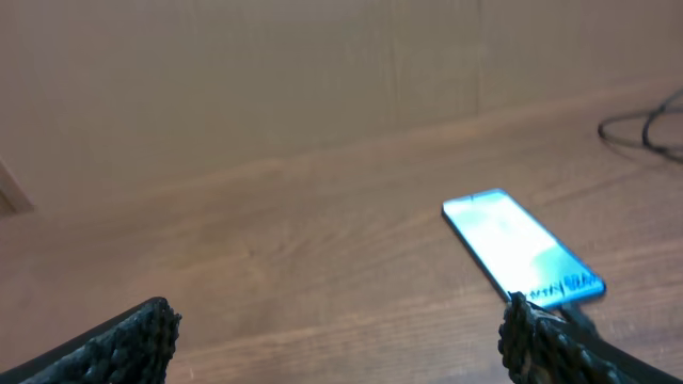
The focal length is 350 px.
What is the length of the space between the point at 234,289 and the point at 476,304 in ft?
0.752

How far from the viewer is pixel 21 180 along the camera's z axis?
0.585m

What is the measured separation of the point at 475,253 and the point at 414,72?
36.6 centimetres

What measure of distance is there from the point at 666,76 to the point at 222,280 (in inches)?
32.10

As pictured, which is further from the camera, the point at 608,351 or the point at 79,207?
the point at 79,207

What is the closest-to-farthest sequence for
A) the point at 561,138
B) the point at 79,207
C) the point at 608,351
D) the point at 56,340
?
the point at 608,351, the point at 56,340, the point at 561,138, the point at 79,207

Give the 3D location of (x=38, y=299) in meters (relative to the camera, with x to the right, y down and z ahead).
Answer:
(-0.351, 0.123, 0.397)

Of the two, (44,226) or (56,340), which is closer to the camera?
(56,340)

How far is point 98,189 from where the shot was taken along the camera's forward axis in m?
0.608

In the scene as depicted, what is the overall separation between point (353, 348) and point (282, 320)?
72mm

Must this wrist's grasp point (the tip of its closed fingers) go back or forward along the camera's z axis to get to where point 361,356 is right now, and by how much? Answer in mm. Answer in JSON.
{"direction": "forward", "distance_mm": 168}

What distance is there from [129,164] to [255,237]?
1.079ft

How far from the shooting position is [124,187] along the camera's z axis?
0.612 m

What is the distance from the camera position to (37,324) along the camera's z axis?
14.16 inches

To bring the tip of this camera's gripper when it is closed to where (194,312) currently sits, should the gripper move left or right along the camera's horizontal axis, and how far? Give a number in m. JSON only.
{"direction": "left", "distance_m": 0.142}

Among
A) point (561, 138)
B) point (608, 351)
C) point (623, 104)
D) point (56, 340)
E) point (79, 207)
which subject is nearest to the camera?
point (608, 351)

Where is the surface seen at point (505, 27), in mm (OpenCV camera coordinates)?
(267, -273, 566)

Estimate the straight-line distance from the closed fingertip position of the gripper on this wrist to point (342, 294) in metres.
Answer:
0.231

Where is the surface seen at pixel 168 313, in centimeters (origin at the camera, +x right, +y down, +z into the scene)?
(-4.8, 3.3, 9.4)

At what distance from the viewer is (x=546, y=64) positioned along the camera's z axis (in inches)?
23.73

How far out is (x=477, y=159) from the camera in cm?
48.8

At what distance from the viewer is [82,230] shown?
519mm

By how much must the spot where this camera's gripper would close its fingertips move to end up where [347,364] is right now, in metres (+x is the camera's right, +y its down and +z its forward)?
(0.005, 0.095, 0.164)

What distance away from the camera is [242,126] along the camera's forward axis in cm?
58.8

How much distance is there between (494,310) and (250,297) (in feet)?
0.722

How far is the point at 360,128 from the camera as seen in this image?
61.6 cm
